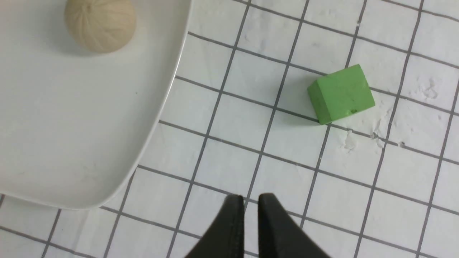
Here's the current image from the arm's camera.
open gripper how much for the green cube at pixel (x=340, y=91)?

Roughly 1.8 inches

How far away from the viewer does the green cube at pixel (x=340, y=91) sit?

Roughly 9.7 inches

